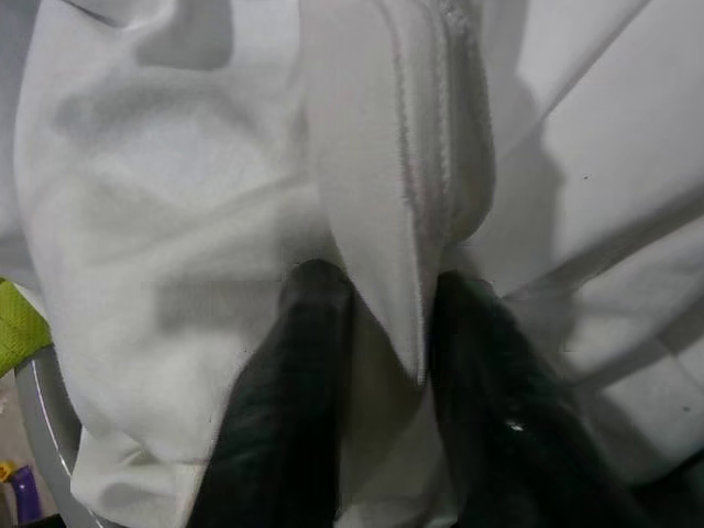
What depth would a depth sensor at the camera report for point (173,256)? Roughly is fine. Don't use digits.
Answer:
Ten centimetres.
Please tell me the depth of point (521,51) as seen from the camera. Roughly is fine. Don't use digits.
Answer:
Ten centimetres.
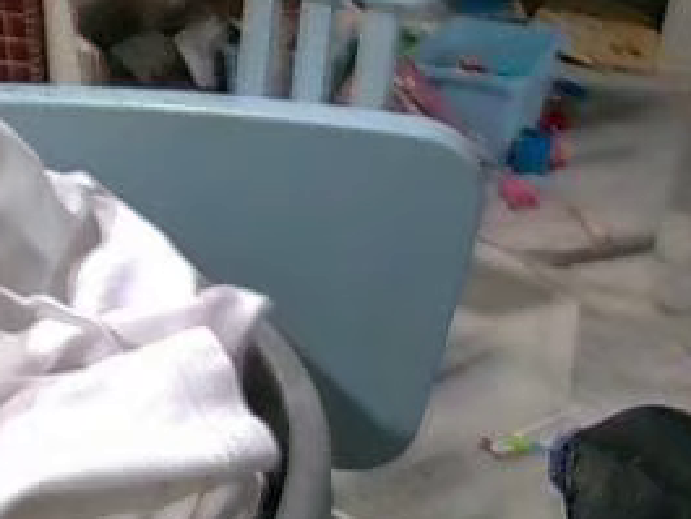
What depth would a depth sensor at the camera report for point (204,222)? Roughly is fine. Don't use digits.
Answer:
Fifty-two centimetres.
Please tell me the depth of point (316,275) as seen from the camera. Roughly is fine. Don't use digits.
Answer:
Fifty-two centimetres.
